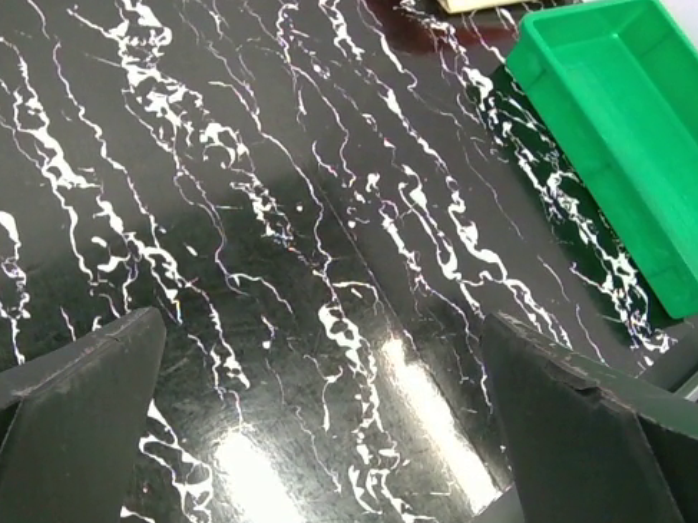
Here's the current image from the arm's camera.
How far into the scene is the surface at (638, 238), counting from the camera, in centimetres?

around 58.8 cm

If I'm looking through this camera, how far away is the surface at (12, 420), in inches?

around 3.1 in

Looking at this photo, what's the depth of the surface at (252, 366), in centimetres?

around 42.2 cm

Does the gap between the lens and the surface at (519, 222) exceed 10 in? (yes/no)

yes

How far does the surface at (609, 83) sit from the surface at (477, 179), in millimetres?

around 285 mm

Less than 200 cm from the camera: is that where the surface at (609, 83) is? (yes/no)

yes

